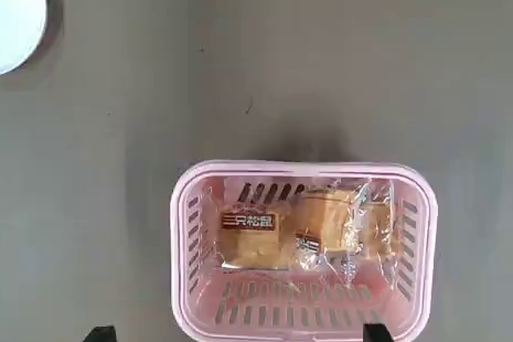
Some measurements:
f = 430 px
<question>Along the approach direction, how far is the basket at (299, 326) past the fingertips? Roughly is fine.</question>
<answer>32 centimeters</answer>
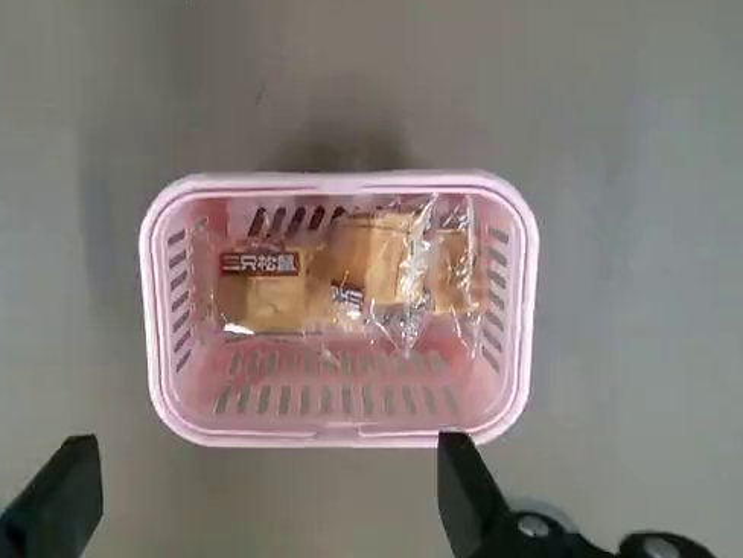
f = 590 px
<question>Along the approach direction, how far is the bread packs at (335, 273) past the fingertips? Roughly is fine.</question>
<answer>32 centimeters</answer>
